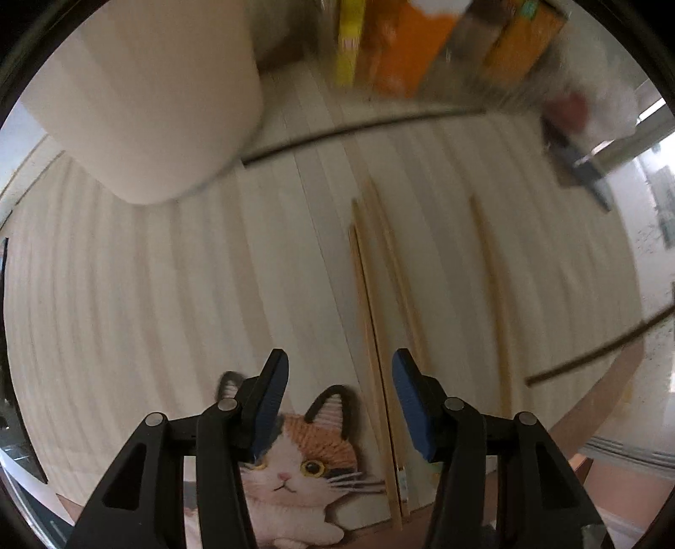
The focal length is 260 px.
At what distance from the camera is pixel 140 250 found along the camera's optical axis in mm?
133

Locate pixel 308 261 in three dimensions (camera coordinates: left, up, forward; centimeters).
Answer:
(1.7, 1.4, 13.8)

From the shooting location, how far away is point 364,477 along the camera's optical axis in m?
0.123

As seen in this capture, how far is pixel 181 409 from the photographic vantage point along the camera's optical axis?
0.123 m

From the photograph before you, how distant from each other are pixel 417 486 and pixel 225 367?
0.139 metres

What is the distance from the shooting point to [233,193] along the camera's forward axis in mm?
141

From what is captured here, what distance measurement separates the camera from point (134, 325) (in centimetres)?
12.7

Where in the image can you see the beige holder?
(139, 96)

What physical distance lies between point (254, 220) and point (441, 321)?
0.121 m

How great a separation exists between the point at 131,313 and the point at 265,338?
0.097 metres

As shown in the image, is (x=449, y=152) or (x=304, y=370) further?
(x=449, y=152)

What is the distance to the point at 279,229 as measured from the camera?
0.456 ft

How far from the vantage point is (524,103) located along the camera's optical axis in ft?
0.509

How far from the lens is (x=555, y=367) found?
13.7 cm

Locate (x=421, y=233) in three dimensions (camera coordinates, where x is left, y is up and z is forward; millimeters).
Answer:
(-47, 31, 144)

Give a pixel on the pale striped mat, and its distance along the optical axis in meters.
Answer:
(169,316), 0.130 meters

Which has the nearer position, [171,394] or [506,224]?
[171,394]

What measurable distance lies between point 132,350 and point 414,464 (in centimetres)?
19.2

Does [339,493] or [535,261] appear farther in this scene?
[535,261]

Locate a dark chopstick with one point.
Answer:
(358, 127)
